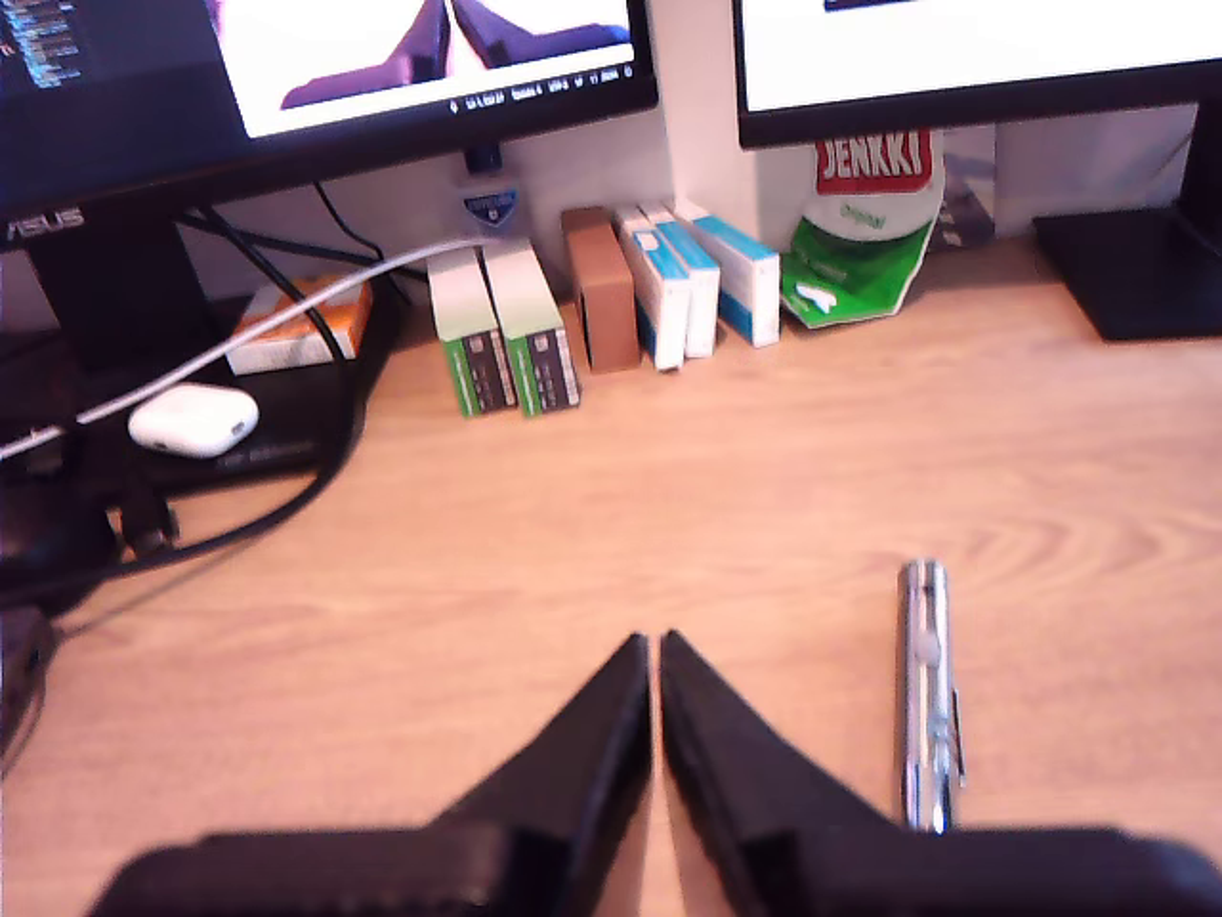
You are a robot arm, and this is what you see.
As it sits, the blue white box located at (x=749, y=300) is 5cm tall.
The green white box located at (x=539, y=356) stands 5cm high.
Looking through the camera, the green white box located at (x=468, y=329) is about 45cm away.
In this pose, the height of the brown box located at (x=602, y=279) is 5cm.
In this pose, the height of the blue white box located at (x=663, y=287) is 5cm.
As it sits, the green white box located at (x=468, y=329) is 5cm tall.
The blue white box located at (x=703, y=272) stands 5cm high.
